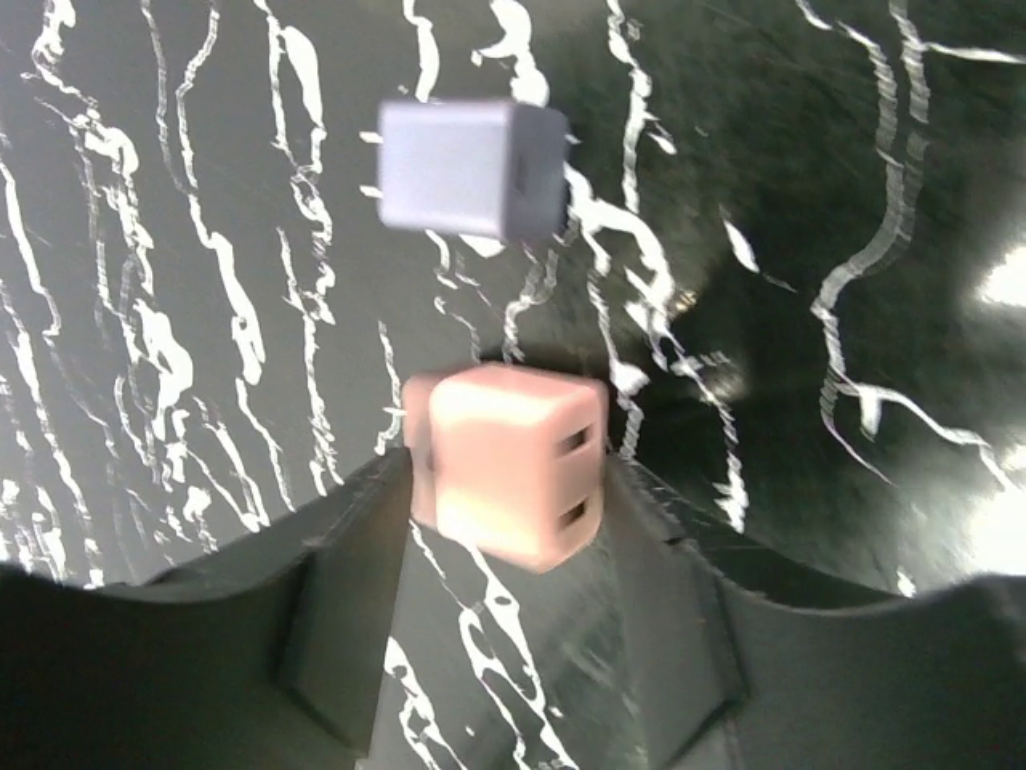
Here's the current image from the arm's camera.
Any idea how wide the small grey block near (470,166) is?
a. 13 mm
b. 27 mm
b

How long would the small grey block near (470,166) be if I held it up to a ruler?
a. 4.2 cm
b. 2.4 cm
a

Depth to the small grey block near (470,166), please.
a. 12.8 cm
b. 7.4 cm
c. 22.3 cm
a

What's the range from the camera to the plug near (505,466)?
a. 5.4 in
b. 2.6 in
a

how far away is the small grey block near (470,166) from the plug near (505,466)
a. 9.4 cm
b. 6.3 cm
b

